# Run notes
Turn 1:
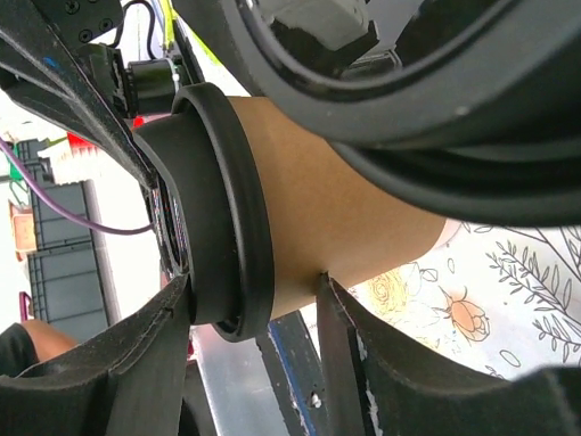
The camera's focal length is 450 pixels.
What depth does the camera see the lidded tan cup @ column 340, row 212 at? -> Approx. 5.5 inches.
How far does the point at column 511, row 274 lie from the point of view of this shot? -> Approx. 6.2 inches.
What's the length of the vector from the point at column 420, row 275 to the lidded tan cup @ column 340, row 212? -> Approx. 3.2 inches.
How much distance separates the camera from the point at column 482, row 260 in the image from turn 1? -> Approx. 6.6 inches.
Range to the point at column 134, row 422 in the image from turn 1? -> Approx. 3.0 inches.
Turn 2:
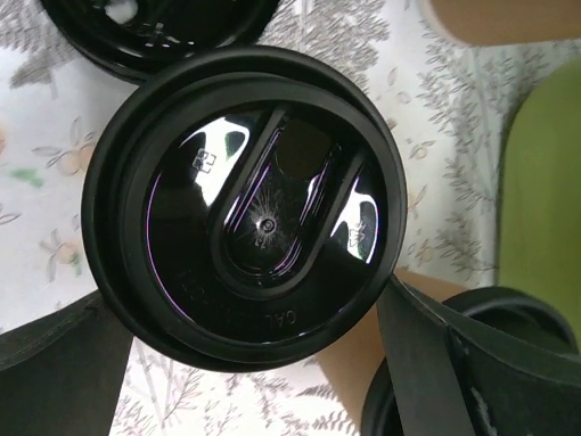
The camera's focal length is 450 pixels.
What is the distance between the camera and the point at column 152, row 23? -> Approx. 7.2 inches.
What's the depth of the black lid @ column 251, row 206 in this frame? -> Approx. 4.8 inches.
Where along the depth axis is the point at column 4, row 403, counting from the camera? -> Approx. 2.8 inches.
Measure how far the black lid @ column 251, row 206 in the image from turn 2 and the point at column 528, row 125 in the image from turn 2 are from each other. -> Approx. 7.0 inches.
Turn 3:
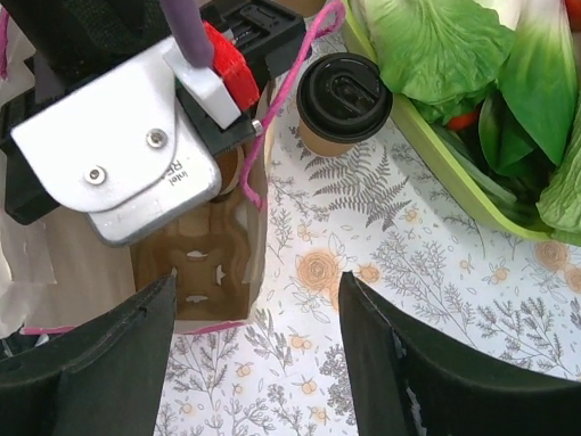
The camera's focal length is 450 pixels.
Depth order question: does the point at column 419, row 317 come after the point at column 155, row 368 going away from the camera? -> Yep.
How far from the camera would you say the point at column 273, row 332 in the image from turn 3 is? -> Approx. 18.2 inches.
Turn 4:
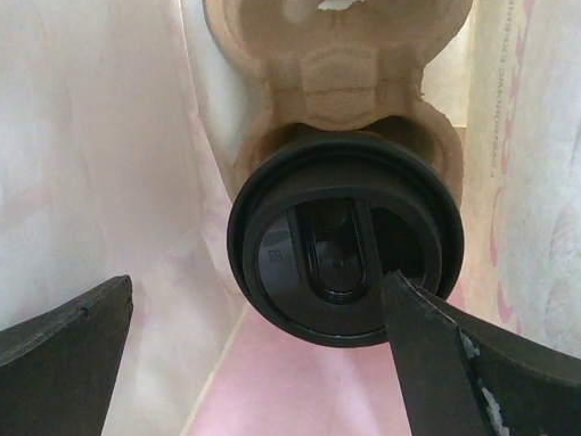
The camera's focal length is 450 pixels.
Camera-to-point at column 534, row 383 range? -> Approx. 2.7 inches.
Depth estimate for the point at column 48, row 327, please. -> Approx. 3.7 inches.
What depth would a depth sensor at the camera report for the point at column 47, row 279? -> Approx. 4.7 inches.
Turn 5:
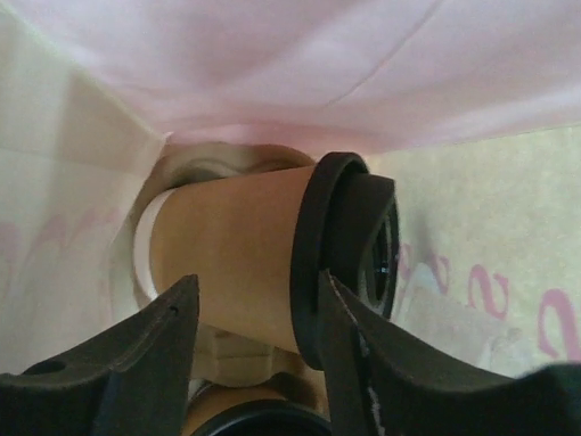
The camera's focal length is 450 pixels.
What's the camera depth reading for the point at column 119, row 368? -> Approx. 2.8 inches.
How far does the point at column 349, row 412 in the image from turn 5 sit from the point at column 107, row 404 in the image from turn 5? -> Approx. 2.2 inches.
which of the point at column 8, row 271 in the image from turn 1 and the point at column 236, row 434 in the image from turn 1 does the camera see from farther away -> The point at column 8, row 271 in the image from turn 1.
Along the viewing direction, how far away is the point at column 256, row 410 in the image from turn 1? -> Approx. 19.7 inches.
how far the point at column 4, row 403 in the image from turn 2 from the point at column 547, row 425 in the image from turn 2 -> Approx. 3.3 inches.
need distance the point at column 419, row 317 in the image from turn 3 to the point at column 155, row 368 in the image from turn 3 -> Approx. 16.1 inches.
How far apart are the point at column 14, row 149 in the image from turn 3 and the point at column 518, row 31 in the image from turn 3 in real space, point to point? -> Approx. 17.7 inches.
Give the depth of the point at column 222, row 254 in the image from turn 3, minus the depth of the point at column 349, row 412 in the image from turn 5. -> 13.6 inches.
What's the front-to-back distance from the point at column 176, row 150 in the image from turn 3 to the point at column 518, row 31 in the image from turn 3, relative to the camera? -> Approx. 12.5 inches.
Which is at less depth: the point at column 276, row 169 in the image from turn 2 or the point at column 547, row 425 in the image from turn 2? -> The point at column 547, row 425 in the image from turn 2.
